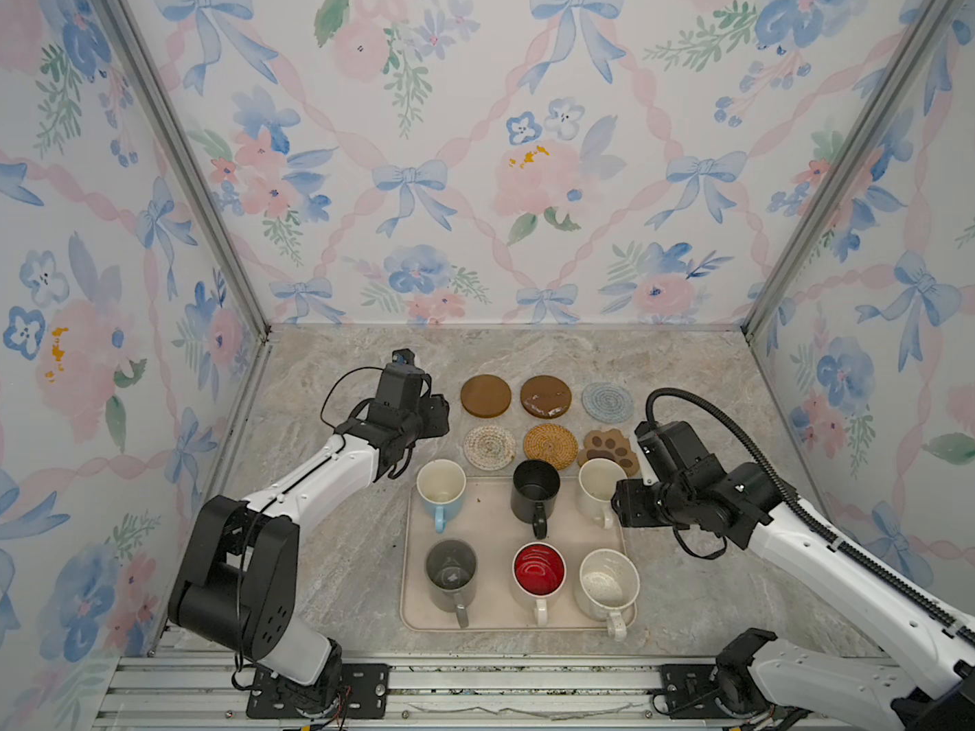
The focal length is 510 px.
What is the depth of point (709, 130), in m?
0.913
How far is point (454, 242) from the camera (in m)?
1.086
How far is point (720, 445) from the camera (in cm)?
102.7
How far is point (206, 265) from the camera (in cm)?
106.1
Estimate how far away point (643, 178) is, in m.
0.980
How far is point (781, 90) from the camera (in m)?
0.857
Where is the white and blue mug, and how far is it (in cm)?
(441, 483), 87.9 cm
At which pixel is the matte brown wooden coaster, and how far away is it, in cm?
(485, 396), 110.4 cm
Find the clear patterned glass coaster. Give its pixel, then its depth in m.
(490, 447), 1.013 m
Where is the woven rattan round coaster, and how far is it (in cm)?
(554, 443), 102.7 cm
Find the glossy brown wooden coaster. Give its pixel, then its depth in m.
(546, 397), 1.096 m
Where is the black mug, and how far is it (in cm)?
(534, 483), 92.9 cm
